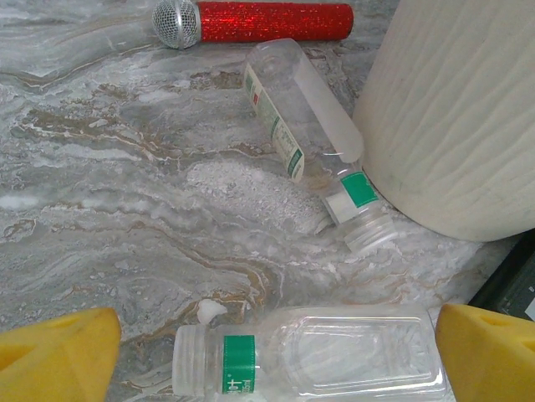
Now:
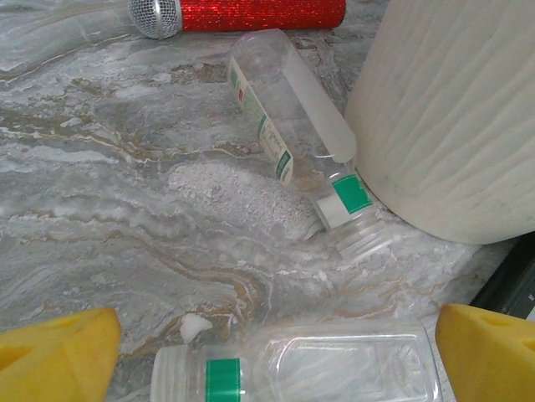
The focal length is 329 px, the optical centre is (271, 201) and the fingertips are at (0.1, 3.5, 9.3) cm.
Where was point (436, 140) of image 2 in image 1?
[437, 138]
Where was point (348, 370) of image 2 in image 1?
[356, 356]
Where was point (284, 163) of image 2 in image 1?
[296, 160]
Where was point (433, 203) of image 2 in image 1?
[436, 199]
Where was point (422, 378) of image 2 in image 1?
[426, 360]
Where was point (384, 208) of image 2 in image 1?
[389, 206]
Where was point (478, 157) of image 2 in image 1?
[477, 153]
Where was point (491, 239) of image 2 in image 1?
[494, 236]
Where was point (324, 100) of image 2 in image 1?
[333, 104]
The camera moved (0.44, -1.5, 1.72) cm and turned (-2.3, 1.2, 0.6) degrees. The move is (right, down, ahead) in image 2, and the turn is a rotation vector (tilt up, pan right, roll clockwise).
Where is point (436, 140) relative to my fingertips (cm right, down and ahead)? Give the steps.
Same point in image 1: (437, 138)
Lens distortion: small
Without the rotation = (437, 138) rotated by (2.3, -1.2, -0.6) degrees = (429, 123)
Parallax in y = 123 − 140 = -17 px
Pixels from centre = 123 − 201 = -78 px
Depth = (focal length × move down − pixels from centre × move ahead) / parallax = (329 × (-1.5) − (-78) × 1.72) / (-17) = (-493.5 − (-134.16)) / (-17) = -359.34 / (-17) = 21.1 cm
Right of the camera = (x − centre x) × depth / focal length = (436 − 271) × 21.1 / 329 = 10.6 cm
Down from the camera = (y − centre y) × depth / focal length = (140 − 201) × 21.1 / 329 = -3.9 cm
From the fingertips = (right, down, depth) − fingertips = (10.6, -3.9, 21.1) − (0.1, 3.5, 9.3) = (10.5, -7.4, 11.8) cm
Between the fingers? no
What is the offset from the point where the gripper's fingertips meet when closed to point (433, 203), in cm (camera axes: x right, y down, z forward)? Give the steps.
Same point in image 1: (436, 199)
Lens distortion: small
Without the rotation = (436, 199) rotated by (2.3, -1.2, -0.6) degrees = (428, 184)
Parallax in y = 184 − 203 = -19 px
Pixels from centre = 184 − 201 = -17 px
Depth = (focal length × move down − pixels from centre × move ahead) / parallax = (329 × (-1.5) − (-17) × 1.72) / (-19) = (-493.5 − (-29.24)) / (-19) = -464.26 / (-19) = 24.4 cm
Right of the camera = (x − centre x) × depth / focal length = (433 − 271) × 24.4 / 329 = 12.0 cm
Down from the camera = (y − centre y) × depth / focal length = (203 − 201) × 24.4 / 329 = 0.1 cm
From the fingertips = (right, down, depth) − fingertips = (12.0, 0.1, 24.4) − (0.1, 3.5, 9.3) = (11.9, -3.4, 15.1) cm
Between the fingers? no
